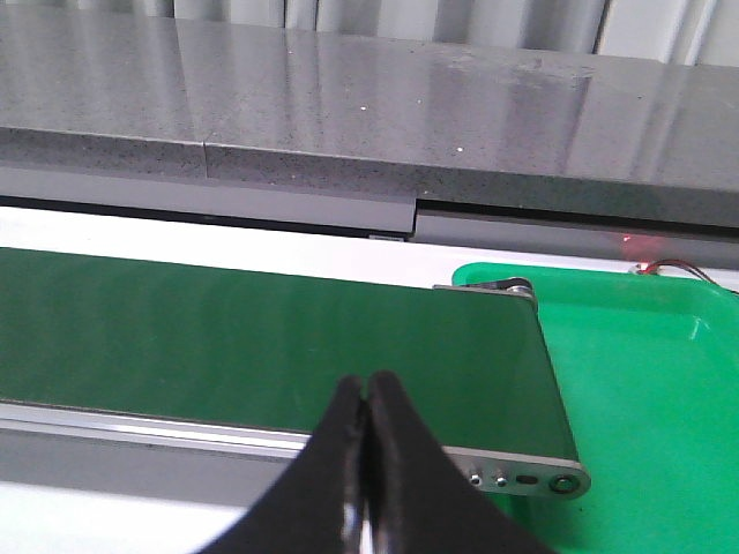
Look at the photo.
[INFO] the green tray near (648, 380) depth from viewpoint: 18.0 in
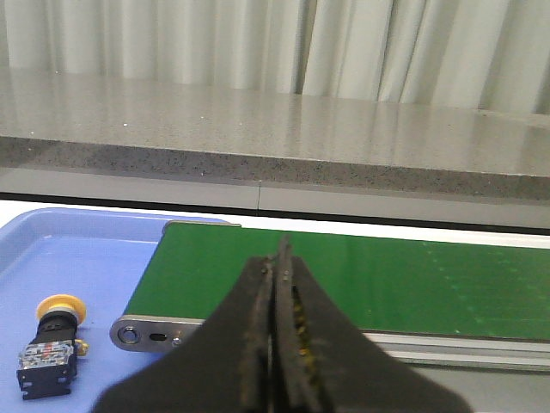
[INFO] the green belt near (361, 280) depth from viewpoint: 14.7 in
